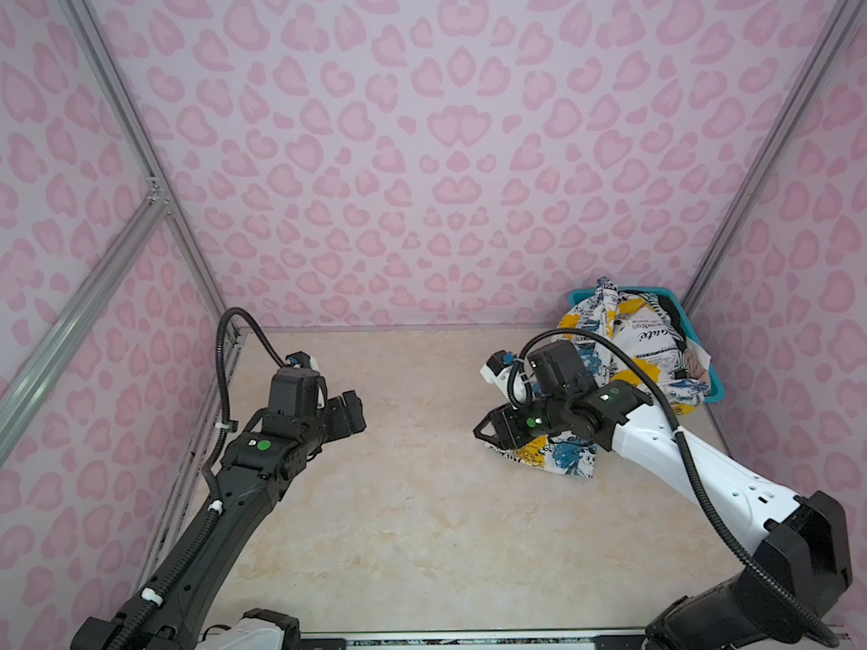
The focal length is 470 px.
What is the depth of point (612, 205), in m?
1.013
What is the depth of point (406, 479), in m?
0.959
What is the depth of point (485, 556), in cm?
86.4
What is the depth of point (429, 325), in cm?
126.2
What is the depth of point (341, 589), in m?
0.830
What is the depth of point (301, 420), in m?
0.599
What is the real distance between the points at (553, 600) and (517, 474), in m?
0.242
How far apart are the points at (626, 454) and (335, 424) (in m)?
0.415
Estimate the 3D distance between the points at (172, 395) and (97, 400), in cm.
22.5
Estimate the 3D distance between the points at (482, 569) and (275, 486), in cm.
47.5
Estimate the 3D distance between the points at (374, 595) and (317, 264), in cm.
73.3
